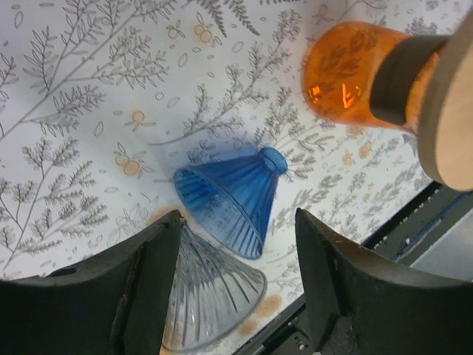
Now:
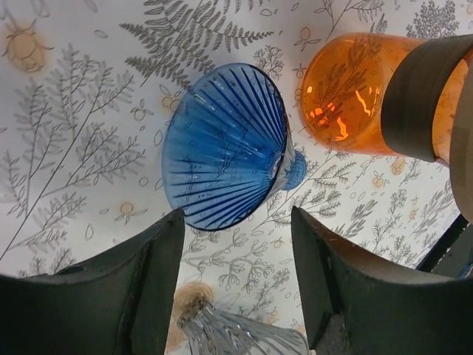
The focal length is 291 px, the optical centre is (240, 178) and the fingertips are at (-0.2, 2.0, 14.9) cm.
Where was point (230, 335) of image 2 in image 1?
[201, 260]
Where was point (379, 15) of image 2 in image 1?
[381, 16]
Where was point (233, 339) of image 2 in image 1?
[202, 264]
